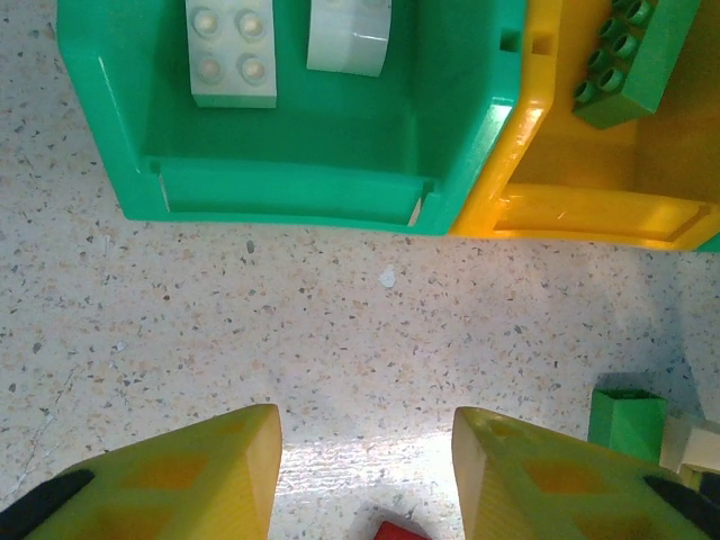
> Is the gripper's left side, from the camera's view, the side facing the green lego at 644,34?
no
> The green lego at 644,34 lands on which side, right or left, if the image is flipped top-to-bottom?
right
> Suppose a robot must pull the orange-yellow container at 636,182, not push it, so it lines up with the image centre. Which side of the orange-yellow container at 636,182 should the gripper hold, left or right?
left
